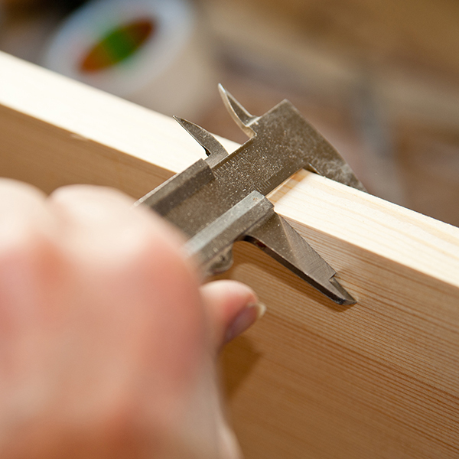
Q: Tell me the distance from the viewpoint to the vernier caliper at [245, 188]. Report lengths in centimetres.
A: 20.8 centimetres
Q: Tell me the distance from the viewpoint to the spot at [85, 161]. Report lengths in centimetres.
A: 24.5 centimetres
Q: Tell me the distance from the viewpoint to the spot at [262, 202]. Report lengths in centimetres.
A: 20.4 centimetres
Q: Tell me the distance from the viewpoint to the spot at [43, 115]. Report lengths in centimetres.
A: 24.1 centimetres
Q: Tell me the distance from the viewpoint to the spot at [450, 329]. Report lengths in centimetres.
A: 20.2 centimetres
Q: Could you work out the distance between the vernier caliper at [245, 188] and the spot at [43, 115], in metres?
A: 0.077 metres
